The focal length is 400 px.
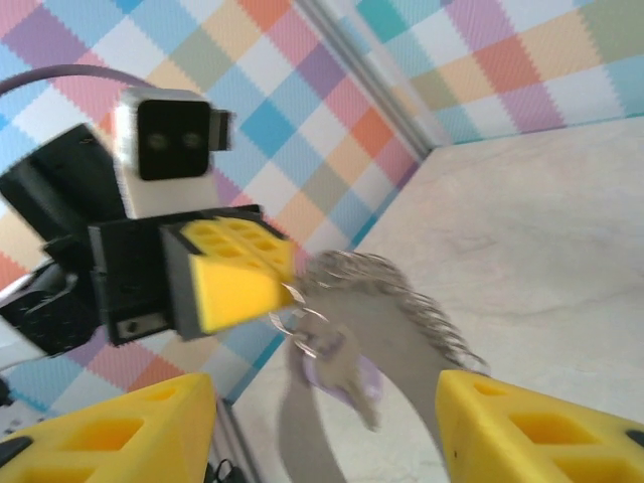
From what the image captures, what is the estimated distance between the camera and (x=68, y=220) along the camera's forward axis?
0.812 ft

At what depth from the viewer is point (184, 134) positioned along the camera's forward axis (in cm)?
19.9

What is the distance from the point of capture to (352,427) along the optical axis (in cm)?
51.7

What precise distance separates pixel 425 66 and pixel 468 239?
364 millimetres

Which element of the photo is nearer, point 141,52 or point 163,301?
point 163,301

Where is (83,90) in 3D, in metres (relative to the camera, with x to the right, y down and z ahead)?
(-0.399, -0.260, 0.667)

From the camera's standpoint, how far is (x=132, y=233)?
0.193 meters

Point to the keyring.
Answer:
(403, 292)

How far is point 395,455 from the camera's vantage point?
0.446 m

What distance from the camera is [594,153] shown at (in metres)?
0.544

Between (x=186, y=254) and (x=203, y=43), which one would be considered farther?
(x=203, y=43)

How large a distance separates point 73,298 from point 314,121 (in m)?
0.662

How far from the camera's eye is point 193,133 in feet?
0.661

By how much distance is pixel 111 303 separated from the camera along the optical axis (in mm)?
194

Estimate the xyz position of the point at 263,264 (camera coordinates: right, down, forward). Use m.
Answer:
(-0.023, 0.009, 0.167)

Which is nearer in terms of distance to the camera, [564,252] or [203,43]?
[564,252]

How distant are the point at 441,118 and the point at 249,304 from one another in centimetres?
79.3

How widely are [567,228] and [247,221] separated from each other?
448 mm
